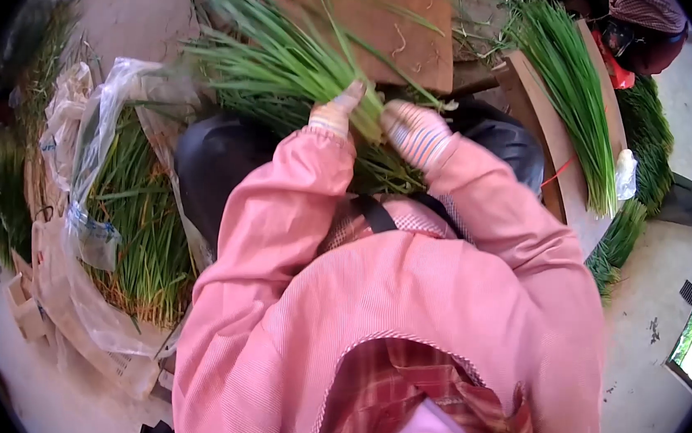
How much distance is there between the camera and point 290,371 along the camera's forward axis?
143 mm

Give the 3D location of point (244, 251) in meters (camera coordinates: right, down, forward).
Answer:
(-0.108, 0.038, 0.255)

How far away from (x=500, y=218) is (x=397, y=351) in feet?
0.632

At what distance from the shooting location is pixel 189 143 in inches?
10.20

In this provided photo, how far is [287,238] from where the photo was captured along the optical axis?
279mm

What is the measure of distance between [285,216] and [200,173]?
0.123 metres

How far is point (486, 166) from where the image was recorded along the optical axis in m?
0.265

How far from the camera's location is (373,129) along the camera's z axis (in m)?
0.330

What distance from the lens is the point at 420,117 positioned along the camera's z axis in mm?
285

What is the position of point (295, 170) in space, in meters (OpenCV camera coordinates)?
(-0.056, -0.051, 0.278)

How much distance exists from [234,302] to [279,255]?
0.238 ft

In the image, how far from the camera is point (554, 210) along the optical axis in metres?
0.460

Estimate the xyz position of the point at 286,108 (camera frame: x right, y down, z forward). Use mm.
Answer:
(-133, -239, 515)

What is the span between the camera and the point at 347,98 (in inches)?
11.34

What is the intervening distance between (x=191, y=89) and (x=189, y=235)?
0.312 m

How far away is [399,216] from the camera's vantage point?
1.093ft

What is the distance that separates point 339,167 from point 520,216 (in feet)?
0.724
